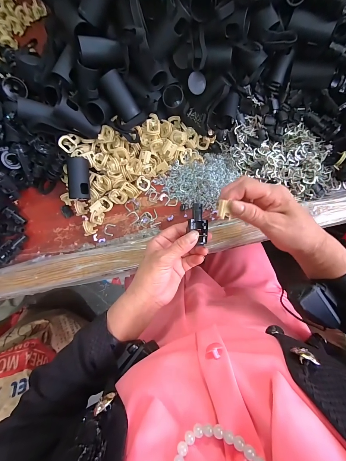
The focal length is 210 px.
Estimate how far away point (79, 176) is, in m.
0.32
